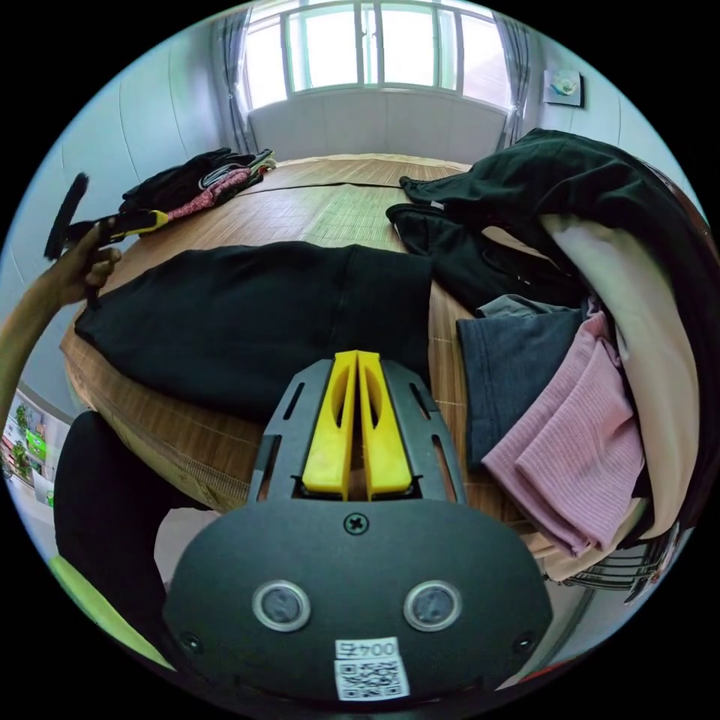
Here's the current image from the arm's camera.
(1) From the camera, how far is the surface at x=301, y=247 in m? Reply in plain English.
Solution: Seen from the camera, the surface at x=301, y=247 lies at a depth of 0.222 metres.
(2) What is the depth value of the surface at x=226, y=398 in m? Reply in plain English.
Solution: The surface at x=226, y=398 appears at a camera distance of 0.150 metres.
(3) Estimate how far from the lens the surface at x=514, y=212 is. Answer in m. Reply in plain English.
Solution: Relative to the camera, the surface at x=514, y=212 sits at a depth of 0.239 metres.
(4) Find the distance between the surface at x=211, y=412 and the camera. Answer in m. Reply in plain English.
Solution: The distance between the lens and the surface at x=211, y=412 is 0.161 metres.
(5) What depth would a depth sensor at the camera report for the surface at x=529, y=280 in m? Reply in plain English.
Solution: Seen from the camera, the surface at x=529, y=280 lies at a depth of 0.234 metres.
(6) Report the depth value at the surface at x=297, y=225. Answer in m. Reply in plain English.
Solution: From the lens, the surface at x=297, y=225 is about 0.343 metres away.
